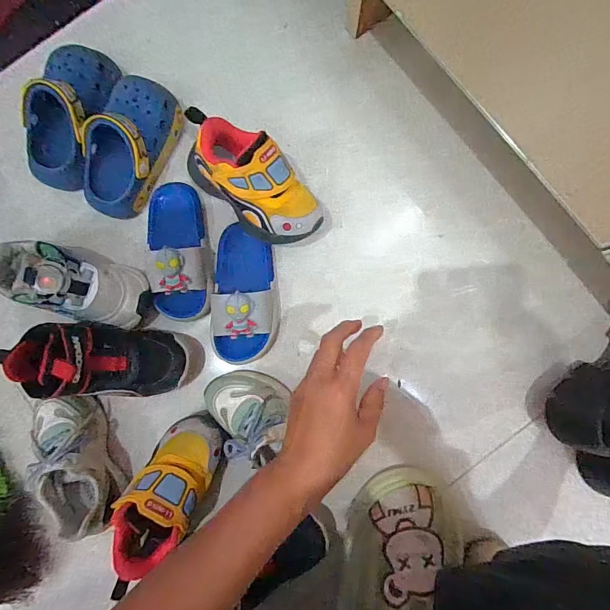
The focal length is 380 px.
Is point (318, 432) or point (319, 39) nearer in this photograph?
point (318, 432)

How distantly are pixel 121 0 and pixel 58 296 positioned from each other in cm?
41.0

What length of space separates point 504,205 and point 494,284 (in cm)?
10.3

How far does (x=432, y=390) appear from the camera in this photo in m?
0.478

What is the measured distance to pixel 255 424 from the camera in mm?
409

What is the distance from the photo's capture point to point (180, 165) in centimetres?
49.9

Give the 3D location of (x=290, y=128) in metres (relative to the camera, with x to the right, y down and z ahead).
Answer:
(-0.019, -0.234, 0.504)

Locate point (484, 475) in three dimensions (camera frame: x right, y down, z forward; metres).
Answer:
(0.219, 0.207, 0.462)

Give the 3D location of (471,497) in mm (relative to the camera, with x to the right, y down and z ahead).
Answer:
(200, 231, 456)

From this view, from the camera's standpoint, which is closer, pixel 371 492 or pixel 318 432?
pixel 318 432

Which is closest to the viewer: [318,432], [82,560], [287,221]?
[318,432]

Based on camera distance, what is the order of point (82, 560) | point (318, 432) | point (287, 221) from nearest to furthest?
point (318, 432)
point (287, 221)
point (82, 560)

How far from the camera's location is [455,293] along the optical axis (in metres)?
0.487

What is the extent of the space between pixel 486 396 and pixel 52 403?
52.2 centimetres

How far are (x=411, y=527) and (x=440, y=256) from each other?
1.037ft

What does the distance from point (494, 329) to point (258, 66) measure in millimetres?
468

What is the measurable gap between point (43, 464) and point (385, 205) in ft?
1.620

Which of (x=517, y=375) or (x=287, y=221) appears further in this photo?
(x=517, y=375)

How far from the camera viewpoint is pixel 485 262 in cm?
48.2

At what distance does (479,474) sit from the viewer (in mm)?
462

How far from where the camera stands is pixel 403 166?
49.8 centimetres

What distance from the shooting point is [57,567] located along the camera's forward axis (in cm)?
46.0

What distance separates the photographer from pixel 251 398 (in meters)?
0.434
